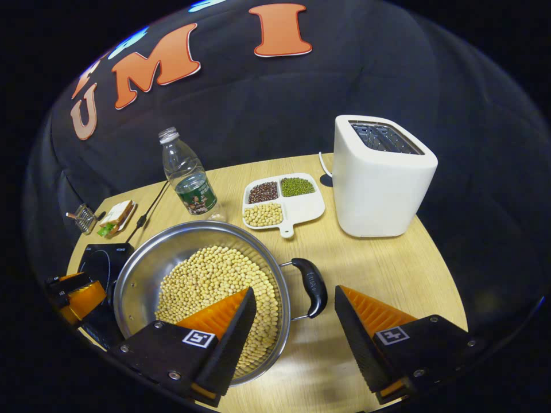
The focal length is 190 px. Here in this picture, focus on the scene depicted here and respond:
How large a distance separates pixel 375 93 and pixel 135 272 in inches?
27.45

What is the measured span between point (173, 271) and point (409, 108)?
2.427 ft

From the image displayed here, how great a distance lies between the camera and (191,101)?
1.378 ft

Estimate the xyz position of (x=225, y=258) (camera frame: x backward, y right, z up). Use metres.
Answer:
(-0.229, -0.065, -0.074)

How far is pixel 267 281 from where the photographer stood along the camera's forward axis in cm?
19.2

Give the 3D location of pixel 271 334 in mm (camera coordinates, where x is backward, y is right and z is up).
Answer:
(-142, -6, -139)

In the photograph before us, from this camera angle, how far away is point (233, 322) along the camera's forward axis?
0.085 meters

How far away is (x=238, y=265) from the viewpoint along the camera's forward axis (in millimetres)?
217

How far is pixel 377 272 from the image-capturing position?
7.50 inches

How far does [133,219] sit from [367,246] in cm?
52.9

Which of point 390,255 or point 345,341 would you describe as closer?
point 345,341

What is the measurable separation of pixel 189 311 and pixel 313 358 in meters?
0.156

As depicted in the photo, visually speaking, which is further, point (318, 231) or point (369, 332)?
point (318, 231)

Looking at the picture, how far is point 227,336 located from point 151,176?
2.291ft

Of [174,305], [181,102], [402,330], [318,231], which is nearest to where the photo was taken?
[402,330]

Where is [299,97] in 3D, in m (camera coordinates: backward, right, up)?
(-0.431, 0.058, 0.339)

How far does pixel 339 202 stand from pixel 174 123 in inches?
20.86

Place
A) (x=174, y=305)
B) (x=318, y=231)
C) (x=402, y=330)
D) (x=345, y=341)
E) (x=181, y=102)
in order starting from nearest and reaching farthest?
1. (x=402, y=330)
2. (x=345, y=341)
3. (x=174, y=305)
4. (x=318, y=231)
5. (x=181, y=102)

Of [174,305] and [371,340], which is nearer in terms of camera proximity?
[371,340]

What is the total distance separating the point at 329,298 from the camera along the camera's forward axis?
179 millimetres

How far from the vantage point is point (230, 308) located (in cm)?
10.1

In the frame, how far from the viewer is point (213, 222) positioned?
0.226 meters

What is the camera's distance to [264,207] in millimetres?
302
